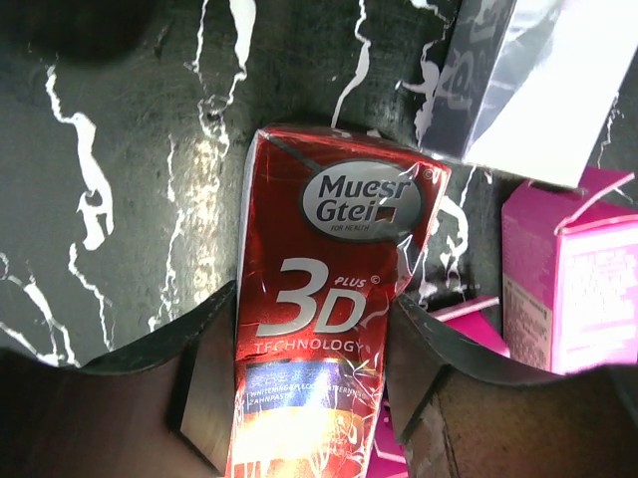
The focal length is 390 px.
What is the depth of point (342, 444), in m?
0.139
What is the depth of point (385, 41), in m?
0.137
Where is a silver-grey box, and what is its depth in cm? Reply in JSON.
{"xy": [534, 69], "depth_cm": 10.0}
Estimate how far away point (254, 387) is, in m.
0.130
